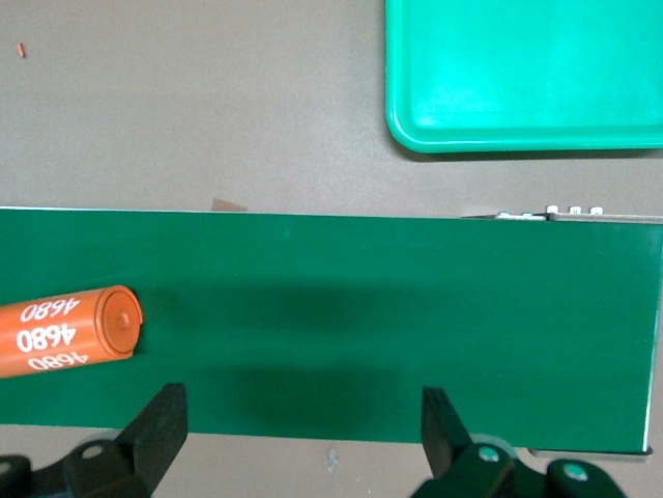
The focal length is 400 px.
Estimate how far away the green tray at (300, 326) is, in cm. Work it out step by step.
Physical size ≈ 14.5 cm
Opposite edges: (324, 436), (331, 217)
Size in pixels = √((331 − 324)² + (436 − 217)²) = 219 px
Depth = focal length × physical size ÷ size in pixels = 400 × 14.5 ÷ 219 = 26.5 cm
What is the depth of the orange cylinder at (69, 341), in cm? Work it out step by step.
Physical size ≈ 4.1 cm
Opposite edges: (62, 295), (74, 366)
Size in pixels = √((74 − 62)² + (366 − 295)²) = 72 px
Depth = focal length × physical size ÷ size in pixels = 400 × 4.1 ÷ 72 = 22.8 cm
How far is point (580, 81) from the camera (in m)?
0.309
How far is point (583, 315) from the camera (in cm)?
25.4
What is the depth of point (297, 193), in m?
0.325
